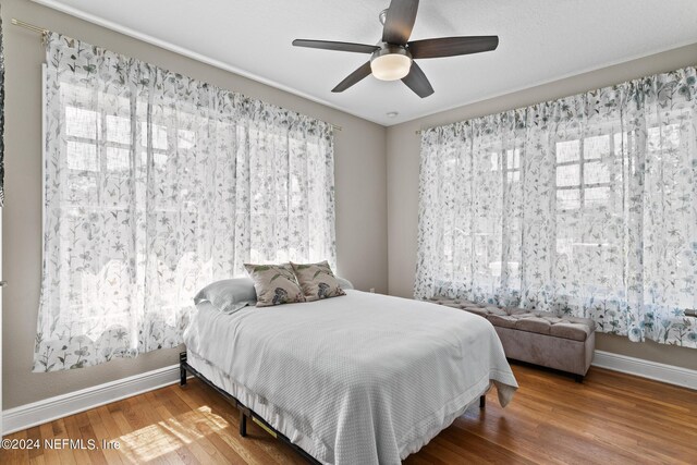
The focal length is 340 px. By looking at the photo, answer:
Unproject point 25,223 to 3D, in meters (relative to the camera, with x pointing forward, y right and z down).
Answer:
(2.24, -2.13, -0.06)

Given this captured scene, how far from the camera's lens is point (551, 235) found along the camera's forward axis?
3436 mm

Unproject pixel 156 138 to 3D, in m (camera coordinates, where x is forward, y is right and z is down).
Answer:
(2.74, -1.55, -0.75)

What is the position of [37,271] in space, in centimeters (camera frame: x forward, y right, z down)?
(229, -209, 26)

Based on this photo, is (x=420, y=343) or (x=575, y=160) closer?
(x=420, y=343)

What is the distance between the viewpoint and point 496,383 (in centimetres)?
237

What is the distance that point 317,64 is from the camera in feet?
10.3

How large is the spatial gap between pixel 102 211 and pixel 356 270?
2.88 meters

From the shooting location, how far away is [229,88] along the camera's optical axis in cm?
326

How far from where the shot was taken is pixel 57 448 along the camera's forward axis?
2.04m

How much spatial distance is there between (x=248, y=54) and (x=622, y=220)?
12.0ft

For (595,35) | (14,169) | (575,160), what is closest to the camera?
(14,169)

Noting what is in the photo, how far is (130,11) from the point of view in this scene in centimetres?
241

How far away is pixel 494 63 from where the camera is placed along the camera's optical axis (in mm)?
3141

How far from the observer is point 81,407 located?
243 cm

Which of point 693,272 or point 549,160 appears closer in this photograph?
point 693,272

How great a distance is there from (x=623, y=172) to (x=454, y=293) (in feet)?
6.78

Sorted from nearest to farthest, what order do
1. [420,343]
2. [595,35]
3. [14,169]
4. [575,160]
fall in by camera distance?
1. [420,343]
2. [14,169]
3. [595,35]
4. [575,160]

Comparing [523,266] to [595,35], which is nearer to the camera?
[595,35]

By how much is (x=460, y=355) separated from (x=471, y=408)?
77 centimetres

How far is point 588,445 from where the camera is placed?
6.74 feet

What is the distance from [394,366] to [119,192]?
7.65ft

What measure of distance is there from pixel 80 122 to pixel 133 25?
85 cm
